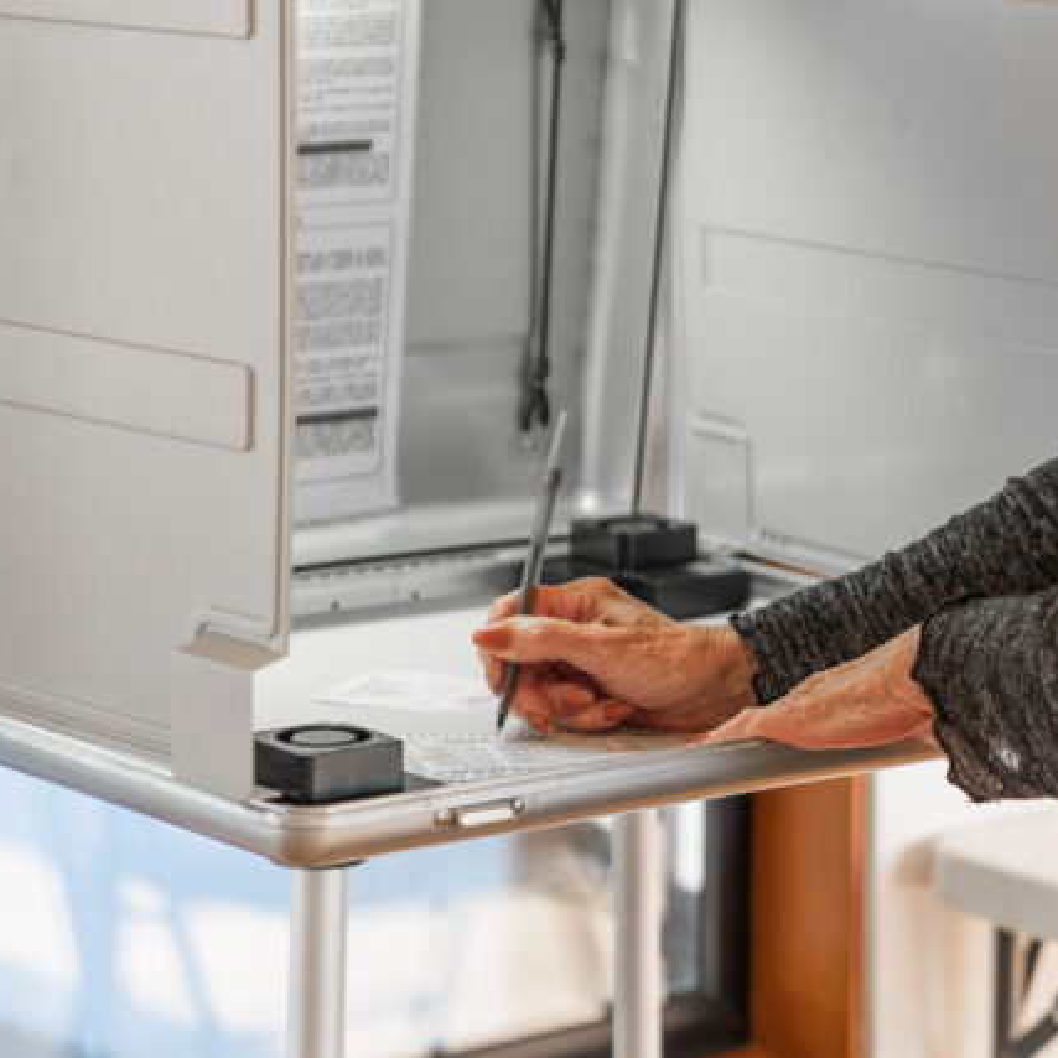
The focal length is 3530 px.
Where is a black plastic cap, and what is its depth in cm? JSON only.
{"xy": [330, 764], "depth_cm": 138.3}
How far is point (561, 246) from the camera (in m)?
2.035
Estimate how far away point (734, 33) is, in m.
1.972
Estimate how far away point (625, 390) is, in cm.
206.5
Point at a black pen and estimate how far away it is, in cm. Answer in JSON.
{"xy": [533, 558], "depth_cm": 155.9}
